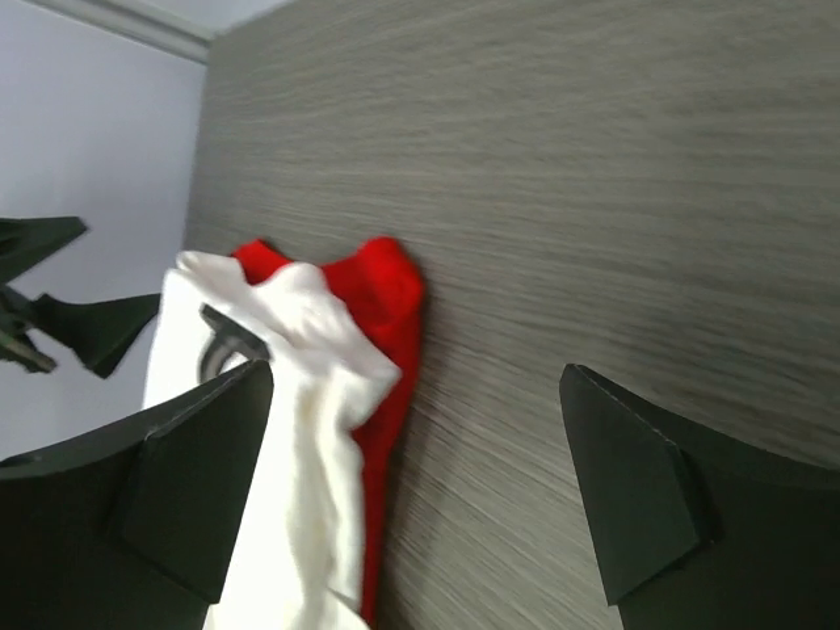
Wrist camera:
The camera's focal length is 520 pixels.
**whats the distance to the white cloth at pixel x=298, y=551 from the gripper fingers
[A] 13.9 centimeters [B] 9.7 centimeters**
[B] 9.7 centimeters

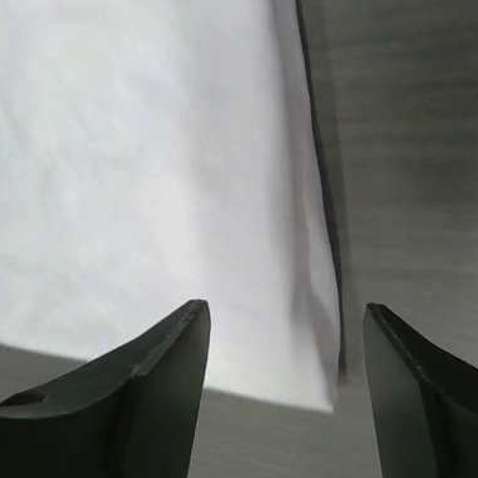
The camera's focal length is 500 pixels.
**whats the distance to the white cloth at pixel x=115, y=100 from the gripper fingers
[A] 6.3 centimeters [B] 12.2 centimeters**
[B] 12.2 centimeters

